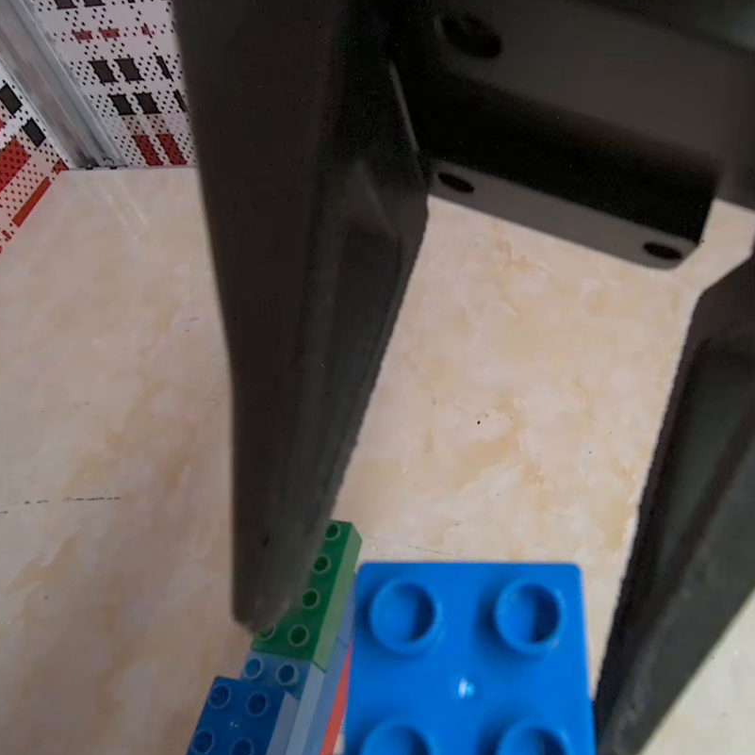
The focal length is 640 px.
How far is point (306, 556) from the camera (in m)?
0.093
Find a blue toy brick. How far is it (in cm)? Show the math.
Position in the image: (468, 700)
Edge pixels: (348, 700), (590, 702)
Size in the image = √((590 - 348)² + (702 - 700)²) = 242 px
True size ≈ 3.1 cm
Distance = focal length × true size / size in the image = 640 × 3.1 / 242 = 8.2 cm
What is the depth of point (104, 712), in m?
0.359
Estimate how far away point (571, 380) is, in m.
0.439
